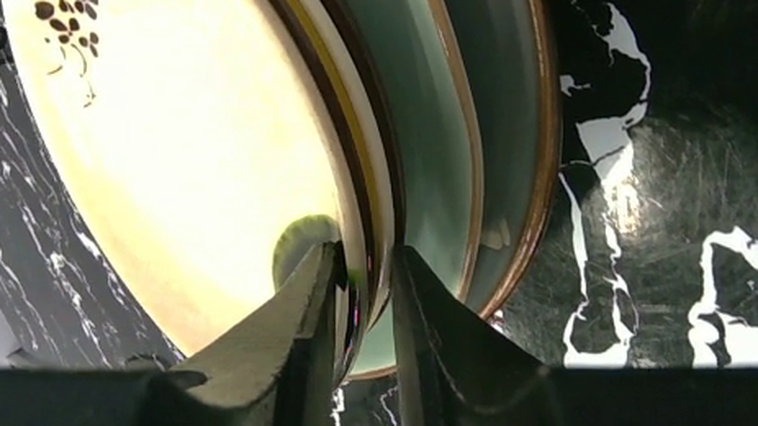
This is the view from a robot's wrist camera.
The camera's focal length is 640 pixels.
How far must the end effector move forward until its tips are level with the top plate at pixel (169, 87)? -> 5.3 cm.
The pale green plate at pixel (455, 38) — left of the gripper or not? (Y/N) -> N.
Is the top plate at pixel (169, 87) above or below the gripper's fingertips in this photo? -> Above.
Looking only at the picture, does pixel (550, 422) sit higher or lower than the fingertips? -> Lower.
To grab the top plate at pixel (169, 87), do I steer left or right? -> Left.
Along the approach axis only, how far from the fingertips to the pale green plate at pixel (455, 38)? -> 2.1 cm.
